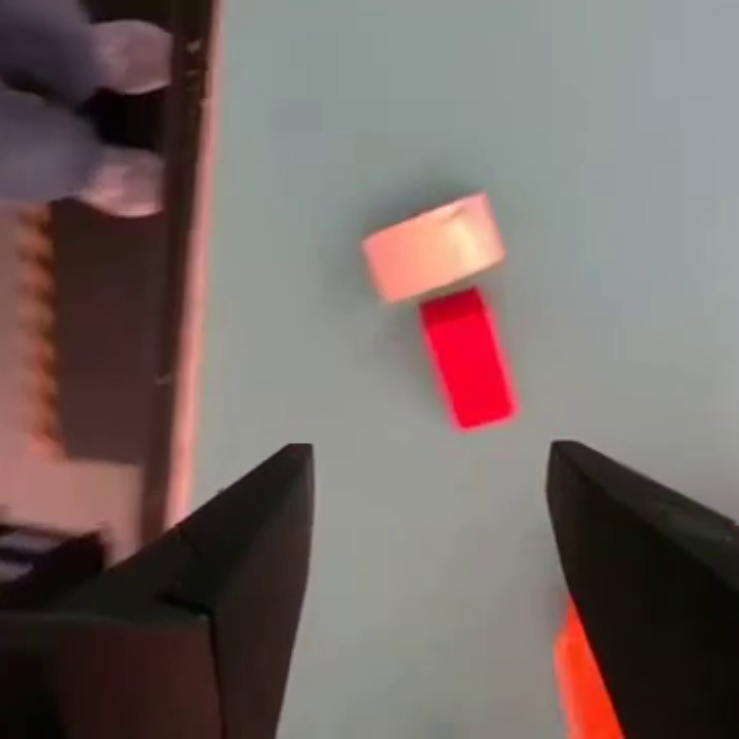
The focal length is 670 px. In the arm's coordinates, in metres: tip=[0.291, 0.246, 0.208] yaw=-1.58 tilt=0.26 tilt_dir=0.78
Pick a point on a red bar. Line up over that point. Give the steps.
Red bar: pixel (464, 356)
Going straight down, the gripper lands at: (489, 332)
Error right in the picture ≈ -0.011 m
Error up in the picture ≈ -0.011 m
Picture right, in the arm's axes = (cos(yaw), sin(yaw)) = (cos(-1.58), sin(-1.58)) = (-0.009, -1.000)
Picture up, in the arm's axes = (-sin(yaw), cos(yaw)) = (1.000, -0.009)
Move = error right * picture right + error up * picture up = -0.011 * (-0.009, -1.000) + (-0.011) * (1.000, -0.009) = (-0.011, 0.011) m
Goal = tip + move = (0.291, 0.246) + (-0.011, 0.011) = (0.280, 0.257) m
Length of the move = sqrt((-0.011)^2 + 0.011^2) = 0.016 m
Lined up to begin with (within 0.02 m)? 0.016 < 0.02, so yes
